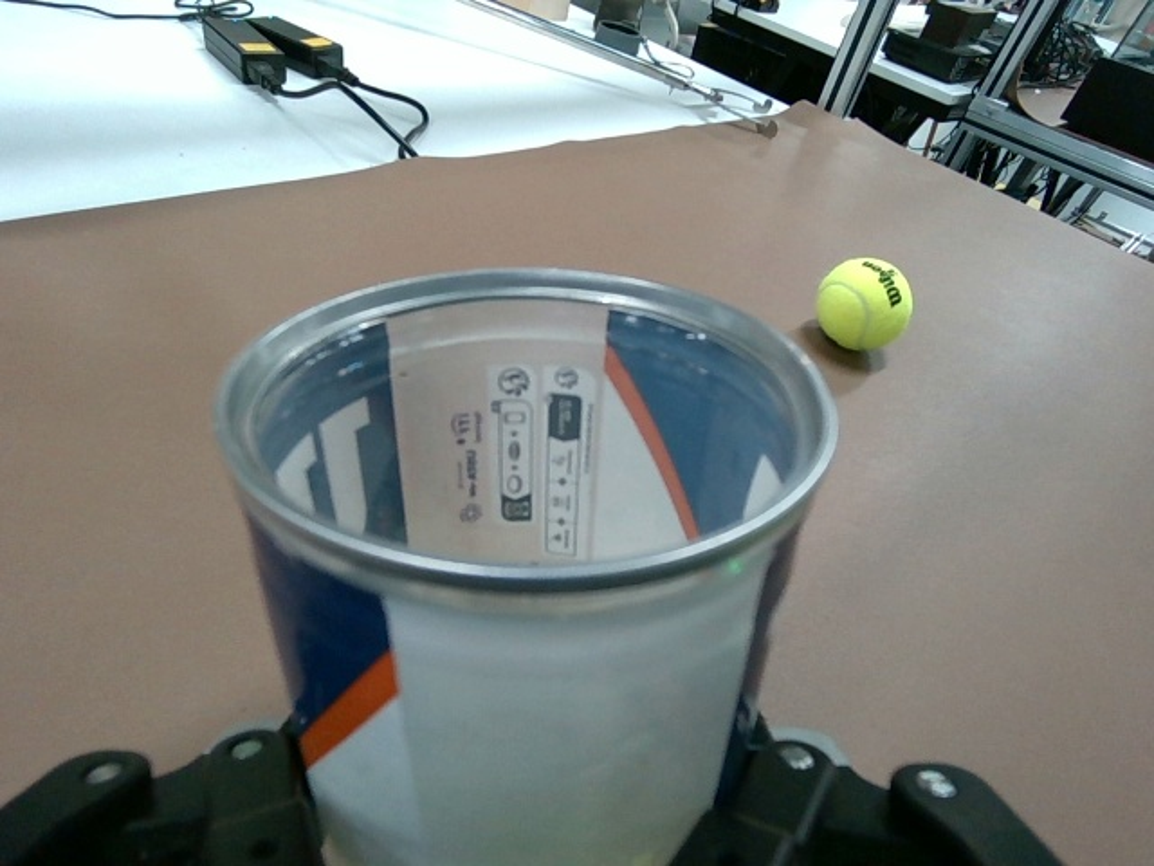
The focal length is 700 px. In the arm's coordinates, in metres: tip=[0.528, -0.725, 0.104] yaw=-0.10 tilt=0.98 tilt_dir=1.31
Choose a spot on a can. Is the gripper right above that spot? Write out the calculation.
Can: at (541, 686)
Going straight down, the gripper lands at: (486, 862)
Offset right in the picture ≈ -0.010 m, after correcting for the viewing angle (in raw pixels, the point is right of the landing spot)
Offset up in the picture ≈ -0.038 m, after correcting for the viewing angle (in raw pixels, the point is above the landing spot)
Picture right, in the arm's axes = (cos(yaw), sin(yaw)) = (cos(-0.10), sin(-0.10)) = (0.995, -0.100)
Picture up, in the arm's axes = (-sin(yaw), cos(yaw)) = (0.100, 0.995)
Move = offset right × picture right + offset up × picture up = -0.010 × (0.995, -0.100) + (-0.038) × (0.100, 0.995) = (-0.014, -0.037) m
Goal = tip + move = (0.528, -0.725) + (-0.014, -0.037) = (0.514, -0.762) m
Length of the move = √((-0.014)² + (-0.037)²) = 0.040 m
Lined up (within 0.02 m)? 0.040 ≥ 0.02, so no
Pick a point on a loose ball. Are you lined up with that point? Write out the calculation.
Loose ball: at (862, 304)
Going straight down, the gripper lands at: (486, 862)
Offset right in the picture ≈ 0.227 m
Offset up in the picture ≈ 0.353 m
Picture right, in the arm's axes = (cos(yaw), sin(yaw)) = (cos(-0.10), sin(-0.10)) = (0.995, -0.100)
Picture up, in the arm's axes = (-sin(yaw), cos(yaw)) = (0.100, 0.995)
Move = offset right × picture right + offset up × picture up = 0.227 × (0.995, -0.100) + 0.353 × (0.100, 0.995) = (0.261, 0.329) m
Goal = tip + move = (0.528, -0.725) + (0.261, 0.329) = (0.789, -0.396) m
Length of the move = √(0.261² + 0.329²) = 0.420 m
Lined up (within 0.02 m)? 0.420 ≥ 0.02, so no
